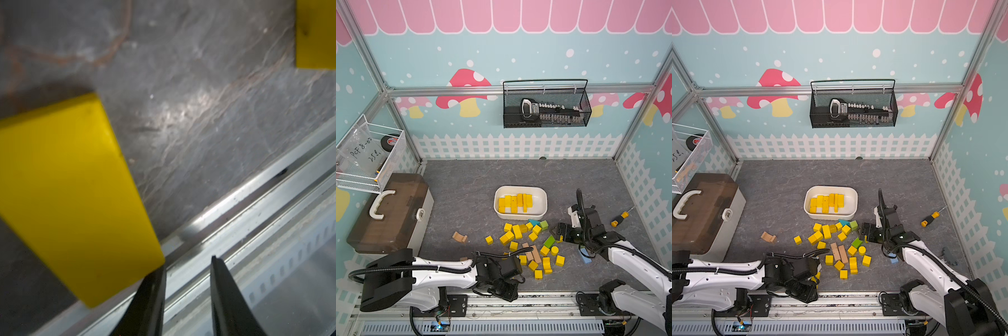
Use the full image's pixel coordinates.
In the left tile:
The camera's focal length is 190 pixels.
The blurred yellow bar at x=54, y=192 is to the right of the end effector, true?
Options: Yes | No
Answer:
No
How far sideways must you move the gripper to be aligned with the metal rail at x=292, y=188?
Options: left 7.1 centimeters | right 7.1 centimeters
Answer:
right 7.1 centimeters
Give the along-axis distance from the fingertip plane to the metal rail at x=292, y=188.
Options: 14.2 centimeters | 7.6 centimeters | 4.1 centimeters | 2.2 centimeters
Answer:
4.1 centimeters
